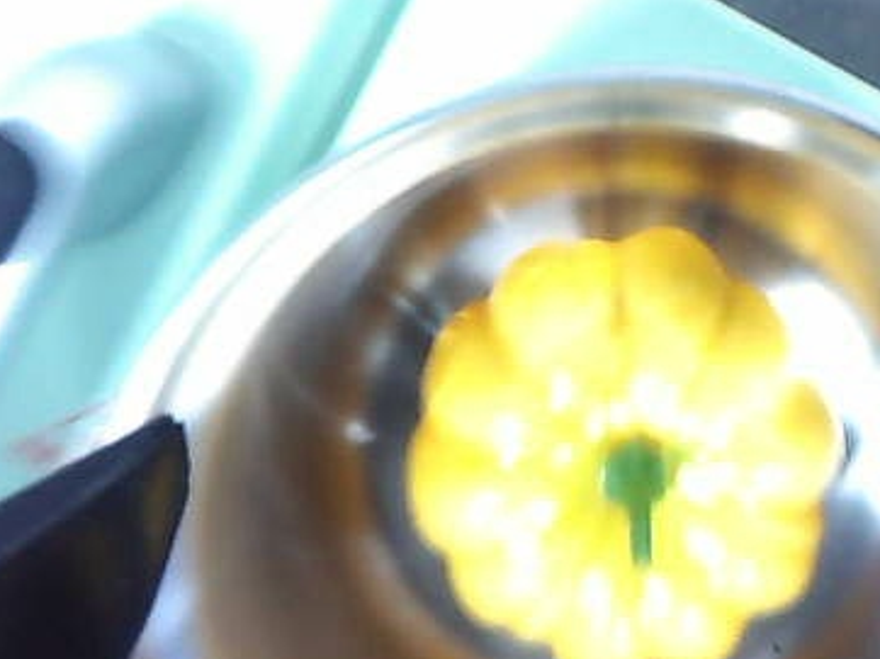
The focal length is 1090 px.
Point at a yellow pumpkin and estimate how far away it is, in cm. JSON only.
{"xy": [625, 489], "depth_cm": 18.8}
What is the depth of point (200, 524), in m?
0.164
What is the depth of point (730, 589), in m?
0.190
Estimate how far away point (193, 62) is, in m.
0.194
